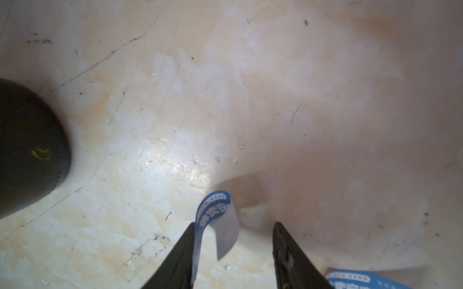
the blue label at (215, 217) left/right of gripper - left
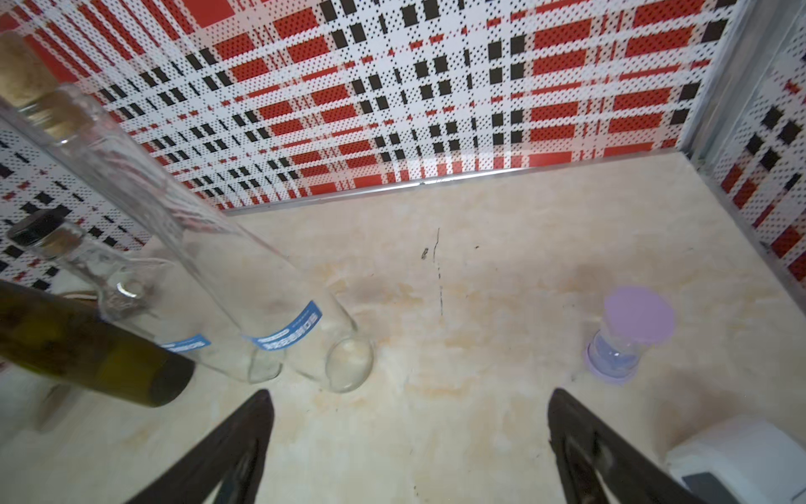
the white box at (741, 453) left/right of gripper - right
